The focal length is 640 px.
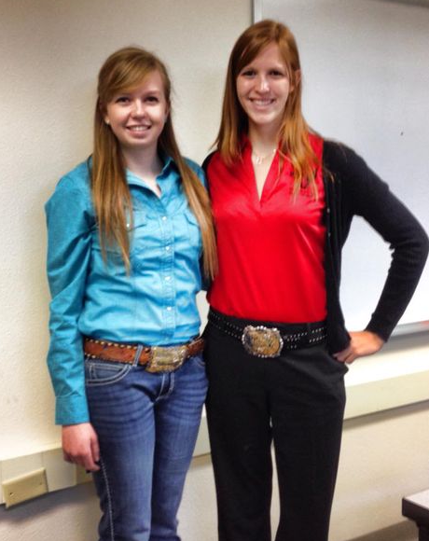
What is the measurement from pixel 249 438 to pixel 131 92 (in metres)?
0.76

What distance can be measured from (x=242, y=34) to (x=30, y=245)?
0.67 metres

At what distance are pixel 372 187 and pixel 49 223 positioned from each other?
0.67m

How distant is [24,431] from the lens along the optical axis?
1545 mm

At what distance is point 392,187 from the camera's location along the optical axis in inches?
81.0

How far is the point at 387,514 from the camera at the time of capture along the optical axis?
7.32ft

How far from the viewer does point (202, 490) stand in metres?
1.84

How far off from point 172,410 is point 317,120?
990 millimetres

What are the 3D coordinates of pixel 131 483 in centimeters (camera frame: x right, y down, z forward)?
(-16, 42, 126)

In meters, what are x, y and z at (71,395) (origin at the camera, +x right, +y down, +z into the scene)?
(-0.27, 0.24, 1.23)

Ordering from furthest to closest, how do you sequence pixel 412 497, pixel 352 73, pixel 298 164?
pixel 352 73 > pixel 298 164 > pixel 412 497

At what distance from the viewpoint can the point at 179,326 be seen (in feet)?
4.29

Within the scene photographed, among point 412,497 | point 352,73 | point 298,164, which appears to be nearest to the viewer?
point 412,497

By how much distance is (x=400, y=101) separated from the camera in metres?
2.02

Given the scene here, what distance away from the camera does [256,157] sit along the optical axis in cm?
141

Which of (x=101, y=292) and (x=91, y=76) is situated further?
(x=91, y=76)

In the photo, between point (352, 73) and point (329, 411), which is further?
point (352, 73)

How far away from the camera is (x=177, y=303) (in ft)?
4.29

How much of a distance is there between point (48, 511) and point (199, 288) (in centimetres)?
72

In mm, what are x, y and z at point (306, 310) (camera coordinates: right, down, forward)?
(193, 83, 1344)

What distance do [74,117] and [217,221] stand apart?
0.44 meters

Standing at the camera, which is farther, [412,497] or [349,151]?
[349,151]

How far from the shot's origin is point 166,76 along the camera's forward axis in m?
1.32
